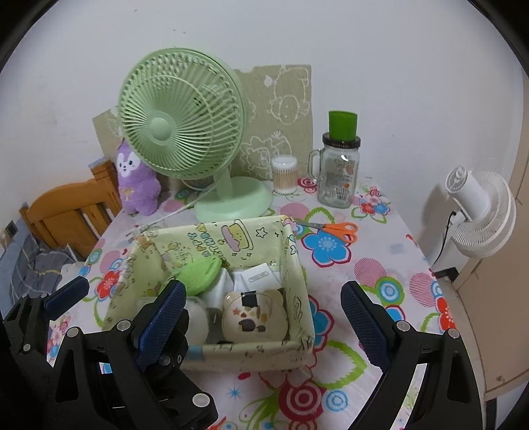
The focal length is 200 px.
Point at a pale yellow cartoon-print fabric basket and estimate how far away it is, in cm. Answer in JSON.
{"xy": [245, 244], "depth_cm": 25.6}
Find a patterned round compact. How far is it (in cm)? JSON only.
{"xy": [254, 315], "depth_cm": 21.1}
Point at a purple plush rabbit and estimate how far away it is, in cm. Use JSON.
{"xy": [140, 189], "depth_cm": 41.8}
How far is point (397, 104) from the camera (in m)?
0.366
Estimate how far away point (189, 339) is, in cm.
14.8
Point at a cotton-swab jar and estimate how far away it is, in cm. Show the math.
Location: (283, 164)
Opposite edges: (284, 155), (284, 194)
Apparent size = 194 - 155 = 39 px
Actual size ≈ 8.8 cm
Depth = focal length * actual size / apparent size = 200 * 8.8 / 39 = 45.1 cm
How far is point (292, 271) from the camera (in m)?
0.185
